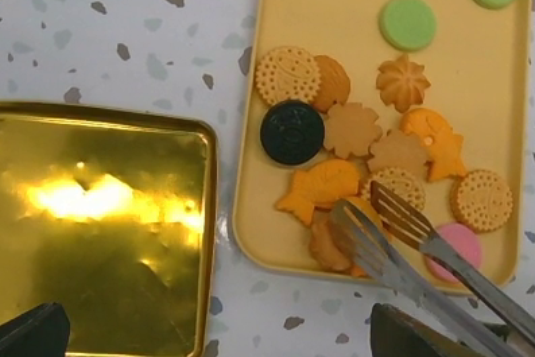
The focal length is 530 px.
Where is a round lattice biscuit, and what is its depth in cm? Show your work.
Pixel: (286, 70)
Endpoints: (255, 75), (320, 75)
Span in the image = 320 - 255 = 65 px
Physical span ~ 4.7 cm
Distance from the camera = focal length * physical span / span in the image = 530 * 4.7 / 65 = 38.3 cm
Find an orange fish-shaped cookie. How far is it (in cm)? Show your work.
Pixel: (332, 181)
Endpoints: (284, 211), (352, 163)
Span in the image = sqrt((352 - 284)**2 + (211 - 163)**2) = 83 px
Physical span ~ 6.0 cm
Distance from the camera = focal length * physical span / span in the image = 530 * 6.0 / 83 = 38.3 cm
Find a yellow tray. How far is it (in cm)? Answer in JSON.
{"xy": [82, 208], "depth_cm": 36.5}
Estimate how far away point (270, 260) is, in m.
0.379
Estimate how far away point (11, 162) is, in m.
0.362
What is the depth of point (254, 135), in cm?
38.6
